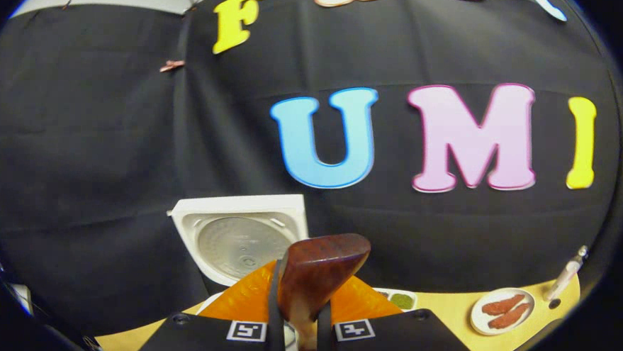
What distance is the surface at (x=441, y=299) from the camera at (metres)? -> 0.457 m
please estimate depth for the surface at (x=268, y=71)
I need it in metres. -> 0.650 m
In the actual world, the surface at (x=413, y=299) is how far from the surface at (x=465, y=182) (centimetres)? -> 37.8 cm
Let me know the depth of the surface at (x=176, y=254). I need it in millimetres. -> 920 mm
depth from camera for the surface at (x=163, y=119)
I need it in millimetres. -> 809 mm
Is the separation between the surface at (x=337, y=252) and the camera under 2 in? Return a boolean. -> false
